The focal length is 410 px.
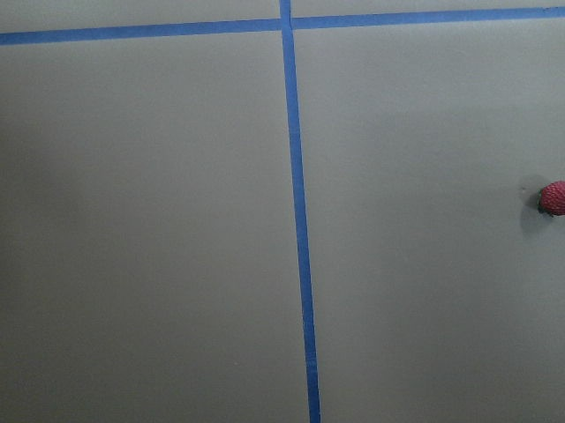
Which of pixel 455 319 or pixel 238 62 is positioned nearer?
pixel 238 62

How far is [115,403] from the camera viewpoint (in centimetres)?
35.8

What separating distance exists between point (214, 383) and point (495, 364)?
0.258 m

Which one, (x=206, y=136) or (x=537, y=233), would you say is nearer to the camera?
(x=206, y=136)

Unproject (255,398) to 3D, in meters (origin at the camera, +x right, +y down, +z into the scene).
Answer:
(-0.024, 0.165, 0.366)

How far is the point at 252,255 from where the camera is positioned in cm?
36.0

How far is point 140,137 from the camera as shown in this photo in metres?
0.349

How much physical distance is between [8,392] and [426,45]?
1.552 ft

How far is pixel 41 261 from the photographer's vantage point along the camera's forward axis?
348 mm

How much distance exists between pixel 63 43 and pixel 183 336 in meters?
0.268

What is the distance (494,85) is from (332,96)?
14.7 centimetres

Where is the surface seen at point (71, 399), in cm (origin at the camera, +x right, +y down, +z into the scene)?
(-18.4, 16.2, 35.5)

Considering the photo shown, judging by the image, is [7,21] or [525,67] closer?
[7,21]

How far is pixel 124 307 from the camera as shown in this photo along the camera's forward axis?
13.97 inches

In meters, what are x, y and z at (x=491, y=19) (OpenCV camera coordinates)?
(0.185, -0.173, 0.363)

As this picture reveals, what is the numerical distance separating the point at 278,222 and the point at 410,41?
0.196 meters

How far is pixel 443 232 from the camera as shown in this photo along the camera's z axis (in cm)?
37.0

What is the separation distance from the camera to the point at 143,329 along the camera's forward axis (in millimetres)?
357

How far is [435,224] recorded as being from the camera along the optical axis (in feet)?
1.211

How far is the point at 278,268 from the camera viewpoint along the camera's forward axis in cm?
36.1

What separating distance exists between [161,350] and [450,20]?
386 mm
